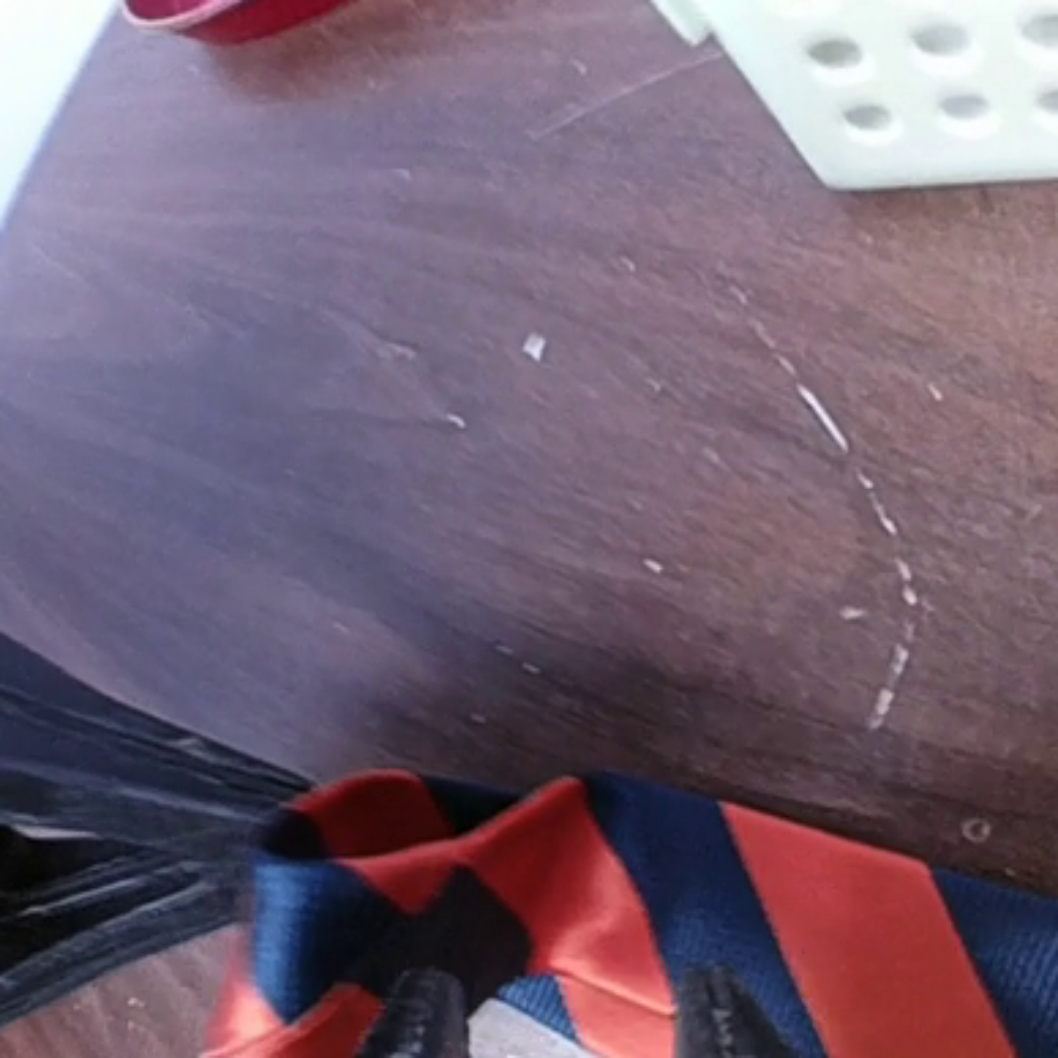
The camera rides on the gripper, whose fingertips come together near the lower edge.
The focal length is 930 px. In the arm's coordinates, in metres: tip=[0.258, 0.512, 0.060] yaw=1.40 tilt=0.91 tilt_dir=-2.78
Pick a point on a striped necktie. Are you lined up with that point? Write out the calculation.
Striped necktie: pixel (980, 1023)
Spot straight below the gripper: (567, 1009)
Error right in the picture ~ 0.039 m
Error up in the picture ~ -0.008 m
Picture right, in the arm's axes = (cos(yaw), sin(yaw)) = (cos(1.40), sin(1.40)) = (0.170, 0.985)
Picture up, in the arm's axes = (-sin(yaw), cos(yaw)) = (-0.985, 0.170)
Move = error right * picture right + error up * picture up = 0.039 * (0.170, 0.985) + (-0.008) * (-0.985, 0.170) = (0.015, 0.037) m
Target = tip + move = (0.258, 0.512) + (0.015, 0.037) = (0.273, 0.549) m
Length of the move = sqrt(0.015**2 + 0.037**2) = 0.040 m
Lined up (within 0.02 m)? 0.040 >= 0.02, so no
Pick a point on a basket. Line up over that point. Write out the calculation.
Basket: pixel (936, 25)
Spot straight below the gripper: (567, 1009)
Error right in the picture ~ 0.058 m
Error up in the picture ~ 0.109 m
Picture right, in the arm's axes = (cos(yaw), sin(yaw)) = (cos(1.40), sin(1.40)) = (0.170, 0.985)
Picture up, in the arm's axes = (-sin(yaw), cos(yaw)) = (-0.985, 0.170)
Move = error right * picture right + error up * picture up = 0.058 * (0.170, 0.985) + 0.109 * (-0.985, 0.170) = (-0.098, 0.076) m
Target = tip + move = (0.258, 0.512) + (-0.098, 0.076) = (0.160, 0.588) m
Length of the move = sqrt((-0.098)**2 + 0.076**2) = 0.124 m
Already lined up (within 0.02 m)? 0.124 >= 0.02, so no
